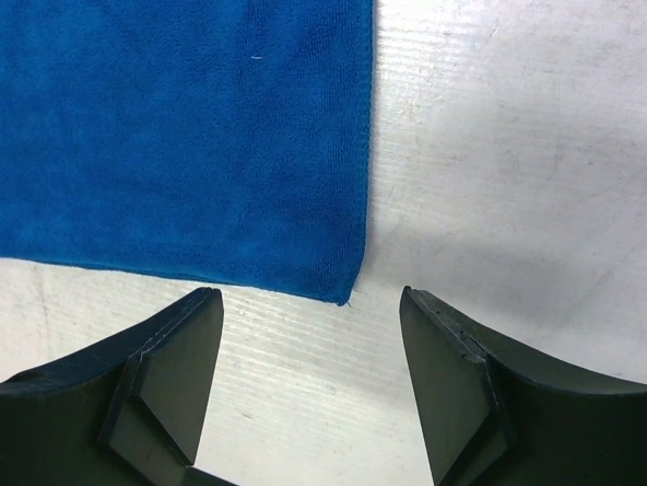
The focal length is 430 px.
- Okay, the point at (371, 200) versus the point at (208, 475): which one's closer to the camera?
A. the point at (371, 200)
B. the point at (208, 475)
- A
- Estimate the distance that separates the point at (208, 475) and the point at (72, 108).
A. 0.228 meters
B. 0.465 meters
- A
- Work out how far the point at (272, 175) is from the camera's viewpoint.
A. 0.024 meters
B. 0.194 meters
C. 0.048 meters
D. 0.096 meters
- B
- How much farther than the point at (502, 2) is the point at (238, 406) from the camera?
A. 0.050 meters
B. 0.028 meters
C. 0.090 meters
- C
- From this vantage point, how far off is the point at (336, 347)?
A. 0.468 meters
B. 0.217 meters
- B
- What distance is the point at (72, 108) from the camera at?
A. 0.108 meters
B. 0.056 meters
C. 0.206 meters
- C
